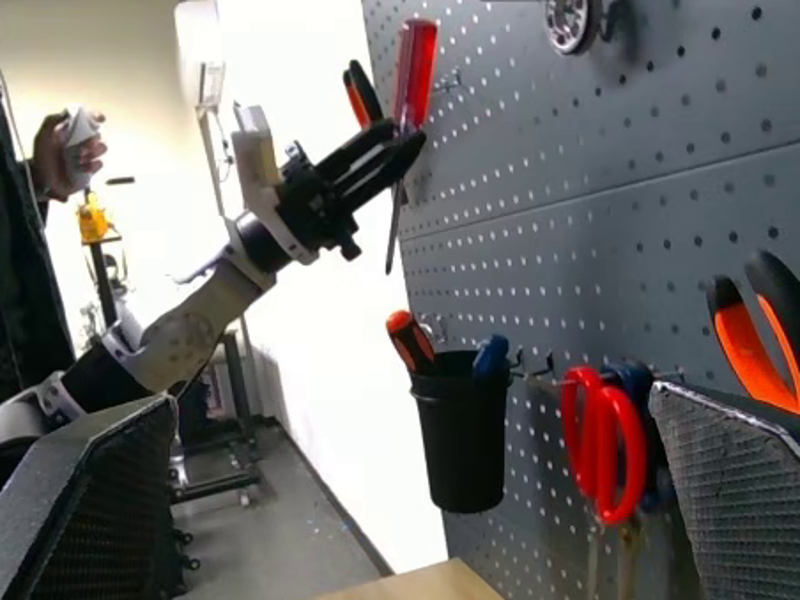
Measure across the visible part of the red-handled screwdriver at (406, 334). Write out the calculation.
True span ~ 5.2 cm
Edges: (394, 313), (430, 374)
Span in the image = sqrt((430 - 394)**2 + (374 - 313)**2) = 71 px
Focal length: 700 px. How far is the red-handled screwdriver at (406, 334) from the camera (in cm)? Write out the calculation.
Depth = focal length * true span / span in the image = 700 * 5.2 / 71 = 51.3 cm
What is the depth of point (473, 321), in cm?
64.7
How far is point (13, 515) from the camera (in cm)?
6.8
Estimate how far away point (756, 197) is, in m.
0.319
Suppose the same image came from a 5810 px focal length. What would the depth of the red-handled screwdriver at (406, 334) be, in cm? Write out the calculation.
Depth = focal length * true span / span in the image = 5810 * 5.2 / 71 = 425.5 cm
